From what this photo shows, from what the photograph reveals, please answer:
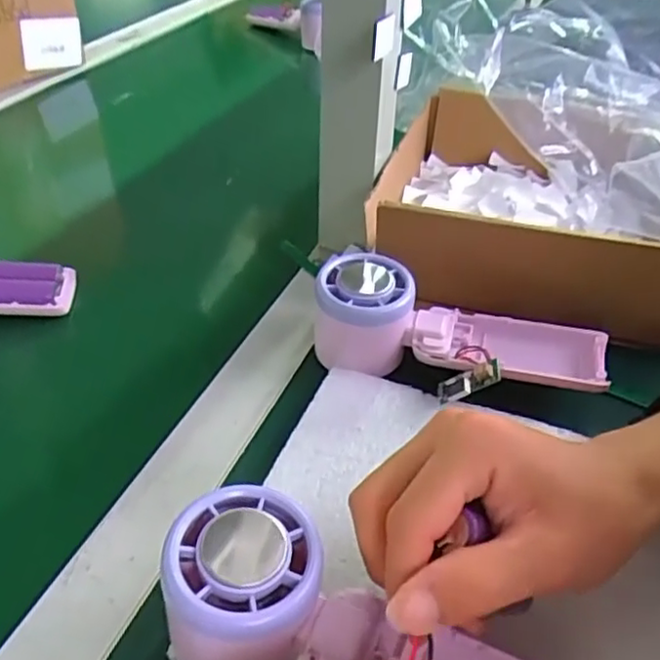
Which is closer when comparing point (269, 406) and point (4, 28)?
point (269, 406)

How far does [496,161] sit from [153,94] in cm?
66.6

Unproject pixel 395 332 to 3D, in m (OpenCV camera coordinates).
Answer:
(0.038, 0.001, 0.375)

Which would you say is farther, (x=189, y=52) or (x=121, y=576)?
(x=189, y=52)

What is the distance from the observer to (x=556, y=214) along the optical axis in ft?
1.552

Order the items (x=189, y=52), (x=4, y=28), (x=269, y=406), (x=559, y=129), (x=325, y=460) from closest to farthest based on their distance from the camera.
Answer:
1. (x=325, y=460)
2. (x=269, y=406)
3. (x=559, y=129)
4. (x=4, y=28)
5. (x=189, y=52)

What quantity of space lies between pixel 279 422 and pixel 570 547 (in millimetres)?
179

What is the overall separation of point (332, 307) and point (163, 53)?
2.506 ft

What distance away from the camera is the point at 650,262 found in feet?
1.221

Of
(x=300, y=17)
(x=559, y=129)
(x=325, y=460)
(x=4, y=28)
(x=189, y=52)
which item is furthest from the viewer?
(x=189, y=52)

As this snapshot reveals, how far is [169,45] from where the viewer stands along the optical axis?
0.953 meters

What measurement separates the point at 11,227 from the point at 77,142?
5.00 inches

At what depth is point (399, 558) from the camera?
216mm

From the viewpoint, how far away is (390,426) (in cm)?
34.7

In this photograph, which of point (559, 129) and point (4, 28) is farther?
point (4, 28)

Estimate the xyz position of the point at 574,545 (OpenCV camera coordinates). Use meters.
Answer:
(0.081, 0.072, 0.216)

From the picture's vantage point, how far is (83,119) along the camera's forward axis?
770 millimetres

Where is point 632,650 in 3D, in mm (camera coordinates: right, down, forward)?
(122, 130, 262)

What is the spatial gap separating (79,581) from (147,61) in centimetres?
86.6

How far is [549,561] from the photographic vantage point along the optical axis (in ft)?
0.696

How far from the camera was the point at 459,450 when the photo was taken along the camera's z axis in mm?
224

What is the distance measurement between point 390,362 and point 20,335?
26.0cm

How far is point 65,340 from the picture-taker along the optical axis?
0.463 m
